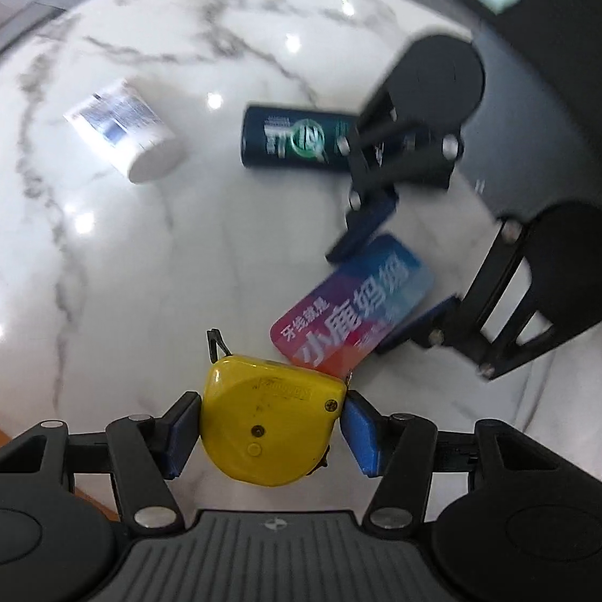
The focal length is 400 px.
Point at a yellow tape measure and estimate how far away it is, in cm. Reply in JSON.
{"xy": [268, 415], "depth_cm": 12.0}
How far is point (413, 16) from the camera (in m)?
0.323
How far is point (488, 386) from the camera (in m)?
0.208
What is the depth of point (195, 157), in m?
0.254
